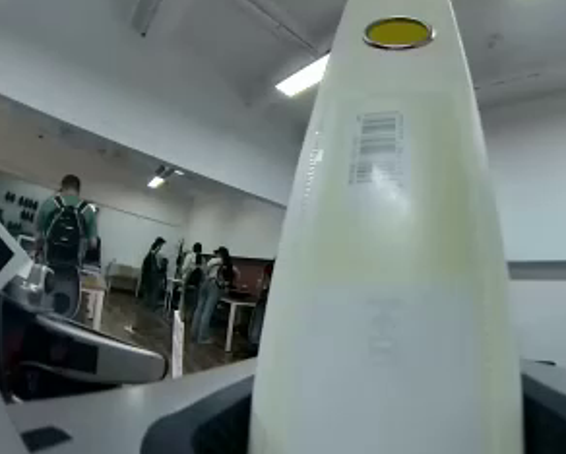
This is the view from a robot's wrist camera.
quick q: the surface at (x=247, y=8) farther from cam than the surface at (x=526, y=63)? yes
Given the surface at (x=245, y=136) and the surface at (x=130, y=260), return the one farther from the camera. surface at (x=130, y=260)
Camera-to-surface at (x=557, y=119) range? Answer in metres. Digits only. 1.67
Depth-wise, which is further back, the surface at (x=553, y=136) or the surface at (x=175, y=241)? surface at (x=175, y=241)
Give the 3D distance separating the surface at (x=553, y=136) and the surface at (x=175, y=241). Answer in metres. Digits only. 7.92
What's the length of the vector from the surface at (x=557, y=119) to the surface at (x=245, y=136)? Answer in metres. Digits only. 3.43
